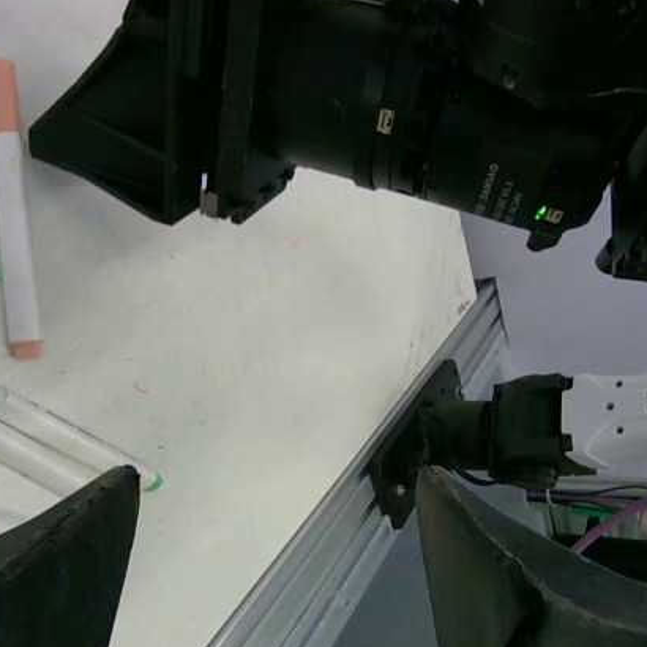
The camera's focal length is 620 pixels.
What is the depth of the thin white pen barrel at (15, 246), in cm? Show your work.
Real size ≈ 8.7 cm
Opposite edges: (3, 132), (25, 339)
Size in pixels = √((25 − 3)² + (339 − 132)²) = 208 px
Depth = focal length × real size / size in pixels = 620 × 8.7 / 208 = 25.9 cm
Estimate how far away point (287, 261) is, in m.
0.425
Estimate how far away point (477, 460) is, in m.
0.520
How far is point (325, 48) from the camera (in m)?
0.187
